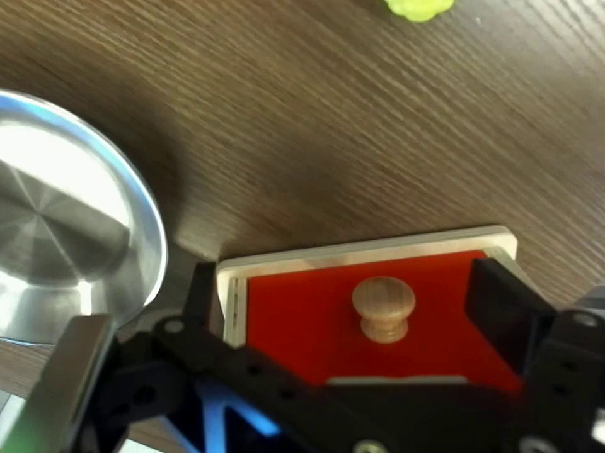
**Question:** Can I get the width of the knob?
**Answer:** 0.024 m.

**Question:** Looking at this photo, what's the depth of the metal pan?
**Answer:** 0.231 m.

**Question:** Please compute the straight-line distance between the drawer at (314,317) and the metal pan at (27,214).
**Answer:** 0.151 m.

